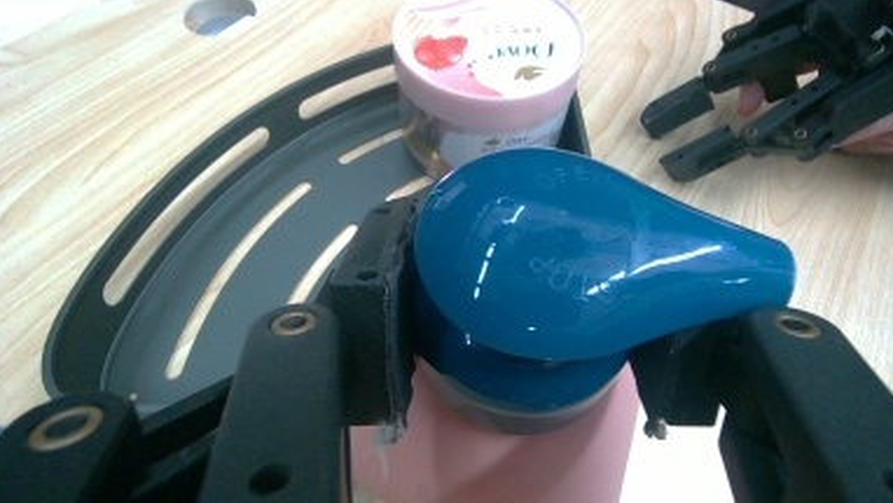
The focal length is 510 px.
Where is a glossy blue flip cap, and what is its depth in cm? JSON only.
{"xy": [576, 265], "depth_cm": 7.5}
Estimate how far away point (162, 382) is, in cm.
21.9
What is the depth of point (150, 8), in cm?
36.5
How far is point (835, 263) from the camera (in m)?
0.273
